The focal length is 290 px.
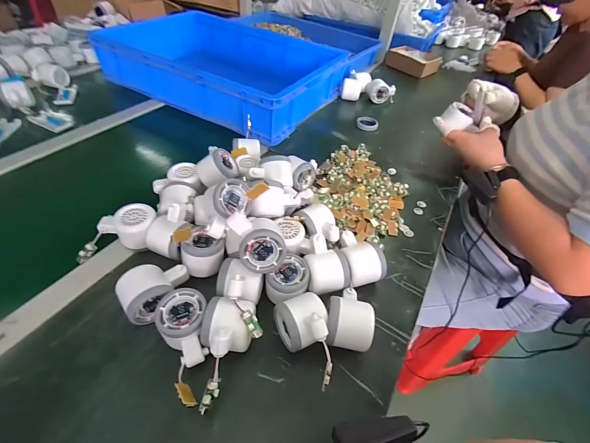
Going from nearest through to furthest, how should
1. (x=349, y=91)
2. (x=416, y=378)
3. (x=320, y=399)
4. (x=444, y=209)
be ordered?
(x=320, y=399), (x=444, y=209), (x=349, y=91), (x=416, y=378)

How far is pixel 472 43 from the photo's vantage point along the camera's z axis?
1.334 m

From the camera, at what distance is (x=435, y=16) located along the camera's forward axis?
1.306 meters

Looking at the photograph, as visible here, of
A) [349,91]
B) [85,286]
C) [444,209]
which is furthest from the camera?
[349,91]

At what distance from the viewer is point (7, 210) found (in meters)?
0.555

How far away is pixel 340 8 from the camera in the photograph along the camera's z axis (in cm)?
115.4

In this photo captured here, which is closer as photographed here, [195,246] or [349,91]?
[195,246]

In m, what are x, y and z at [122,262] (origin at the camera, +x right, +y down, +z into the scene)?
(-0.258, 0.062, 0.426)

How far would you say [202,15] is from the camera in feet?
3.156

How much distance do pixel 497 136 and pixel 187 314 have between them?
635 millimetres

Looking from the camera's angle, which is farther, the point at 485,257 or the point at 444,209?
the point at 485,257

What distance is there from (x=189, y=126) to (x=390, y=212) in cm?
60.8

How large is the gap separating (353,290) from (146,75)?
29.55 inches

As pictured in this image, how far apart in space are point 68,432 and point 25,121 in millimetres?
756

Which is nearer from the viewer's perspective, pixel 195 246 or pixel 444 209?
pixel 195 246

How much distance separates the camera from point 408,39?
113.2 cm

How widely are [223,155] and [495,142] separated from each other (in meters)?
0.512

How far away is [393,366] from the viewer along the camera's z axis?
36.3cm

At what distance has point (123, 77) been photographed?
77.4 cm

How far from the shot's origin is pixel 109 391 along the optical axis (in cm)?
31.5

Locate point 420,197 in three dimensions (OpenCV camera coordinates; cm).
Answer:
(26.1, -5.1, 59.8)

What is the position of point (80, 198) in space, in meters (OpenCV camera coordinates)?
(-0.528, -0.057, 0.697)

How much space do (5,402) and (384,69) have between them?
127.3cm
